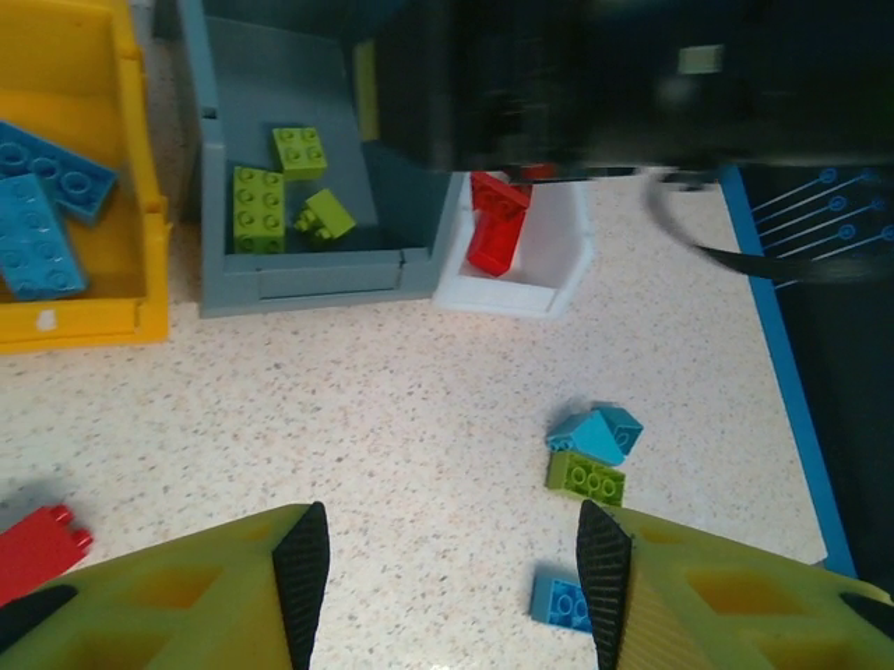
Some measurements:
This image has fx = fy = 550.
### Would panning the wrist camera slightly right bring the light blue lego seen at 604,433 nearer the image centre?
Yes

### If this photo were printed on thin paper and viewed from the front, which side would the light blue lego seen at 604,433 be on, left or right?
Right

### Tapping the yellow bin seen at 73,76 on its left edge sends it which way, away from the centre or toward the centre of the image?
Toward the centre

